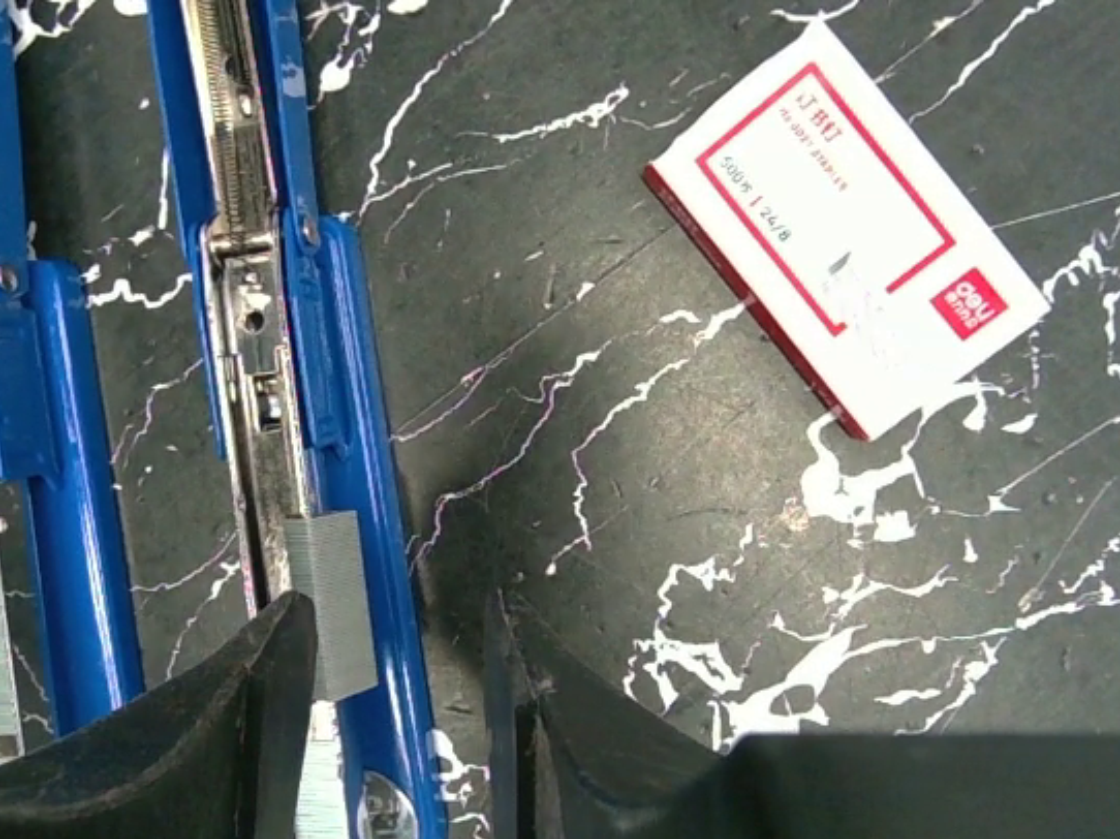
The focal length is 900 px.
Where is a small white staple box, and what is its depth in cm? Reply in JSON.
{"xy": [802, 184], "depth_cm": 16.4}
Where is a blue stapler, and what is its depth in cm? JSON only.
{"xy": [277, 273], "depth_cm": 16.4}
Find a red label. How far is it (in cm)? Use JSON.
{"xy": [966, 300], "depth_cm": 16.3}
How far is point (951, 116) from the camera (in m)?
0.17
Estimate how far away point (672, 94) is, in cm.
17.6
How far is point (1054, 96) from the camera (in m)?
0.17
